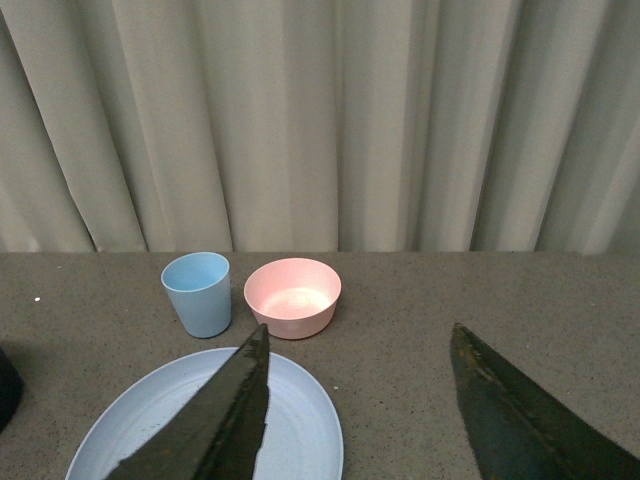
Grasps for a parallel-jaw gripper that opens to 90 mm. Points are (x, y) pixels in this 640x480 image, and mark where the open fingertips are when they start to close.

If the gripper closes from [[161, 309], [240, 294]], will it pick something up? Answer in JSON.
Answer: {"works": true}

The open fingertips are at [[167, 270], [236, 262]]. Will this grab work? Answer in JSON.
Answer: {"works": false, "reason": "slips"}

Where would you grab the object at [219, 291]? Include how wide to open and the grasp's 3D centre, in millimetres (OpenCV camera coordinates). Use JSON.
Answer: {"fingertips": [[161, 299], [237, 280]], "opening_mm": 90, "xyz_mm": [-143, 54, 476]}

